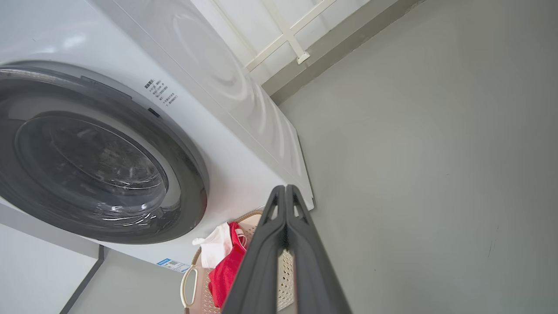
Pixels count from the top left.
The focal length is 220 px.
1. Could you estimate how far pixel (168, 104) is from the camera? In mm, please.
384 mm, roughly.
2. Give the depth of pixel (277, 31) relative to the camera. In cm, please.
Roughly 114.8 cm from the viewpoint.
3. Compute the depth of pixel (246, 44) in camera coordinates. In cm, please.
Depth: 117.4 cm.
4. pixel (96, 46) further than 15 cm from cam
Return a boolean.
true
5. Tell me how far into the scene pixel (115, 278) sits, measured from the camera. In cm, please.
It's about 124.6 cm away.
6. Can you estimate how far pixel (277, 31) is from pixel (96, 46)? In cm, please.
They're about 100.5 cm apart.
